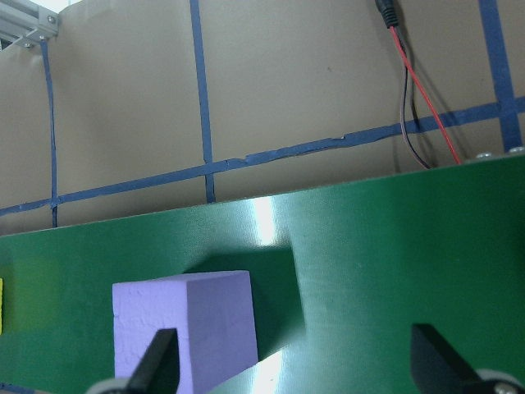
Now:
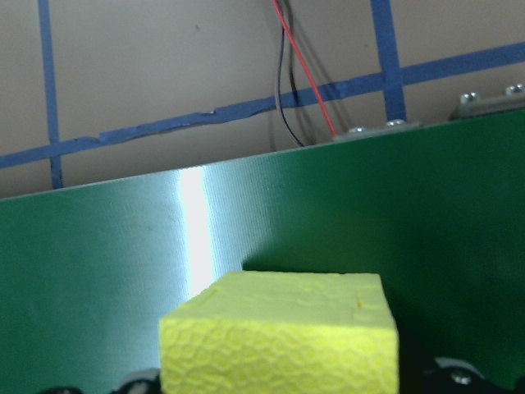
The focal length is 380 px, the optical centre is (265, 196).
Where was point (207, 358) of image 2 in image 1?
moved
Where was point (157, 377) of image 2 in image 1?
on the gripper
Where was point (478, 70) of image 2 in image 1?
out of view
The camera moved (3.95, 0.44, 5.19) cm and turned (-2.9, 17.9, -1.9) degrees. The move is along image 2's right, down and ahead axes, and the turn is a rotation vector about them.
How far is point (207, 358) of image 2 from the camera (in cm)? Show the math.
In image 1: it moved, so can't triangulate
Estimated depth ≈ 10.2 cm
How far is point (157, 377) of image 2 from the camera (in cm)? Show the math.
In image 1: it moves with the camera, so can't triangulate
Estimated depth ≈ 11.2 cm
